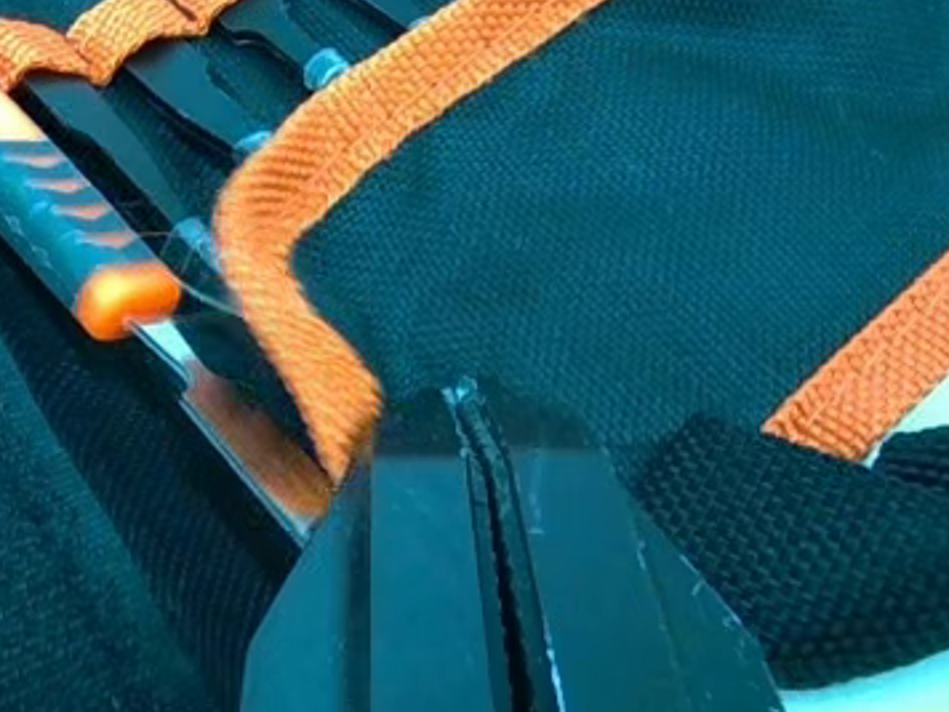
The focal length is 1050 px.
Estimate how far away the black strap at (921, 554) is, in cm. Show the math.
True size: about 2.1 cm
Endpoints: (920, 434), (922, 661)
Size in the image = sqrt((922 - 920)^2 + (661 - 434)^2) = 227 px
Depth = focal length * true size / size in the image = 1050 * 2.1 / 227 = 9.7 cm
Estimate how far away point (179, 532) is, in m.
0.098
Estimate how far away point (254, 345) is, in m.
0.108
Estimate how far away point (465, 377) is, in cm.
10.7
